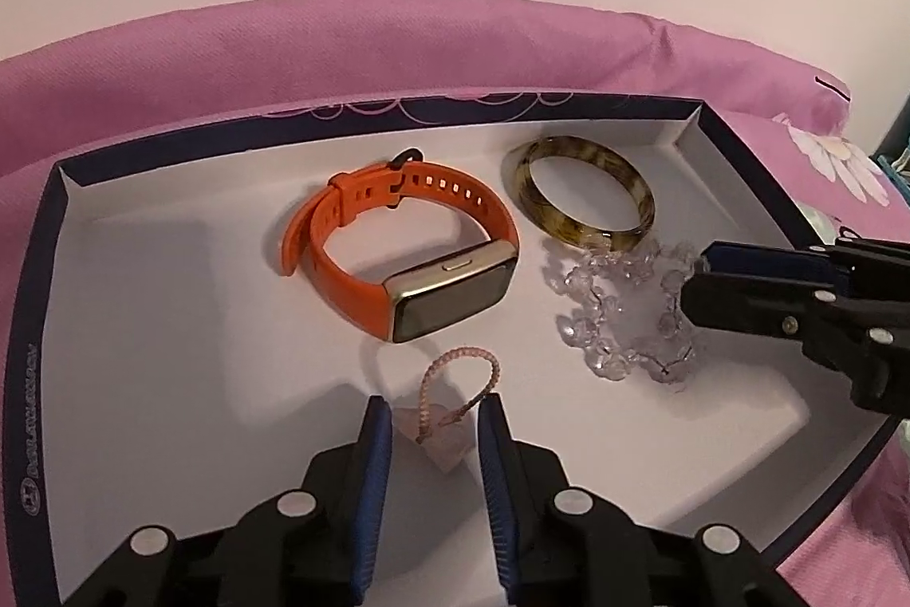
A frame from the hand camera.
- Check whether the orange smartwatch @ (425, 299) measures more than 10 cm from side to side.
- No.
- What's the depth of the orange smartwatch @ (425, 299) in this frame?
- Roughly 5.2 in from the viewpoint.
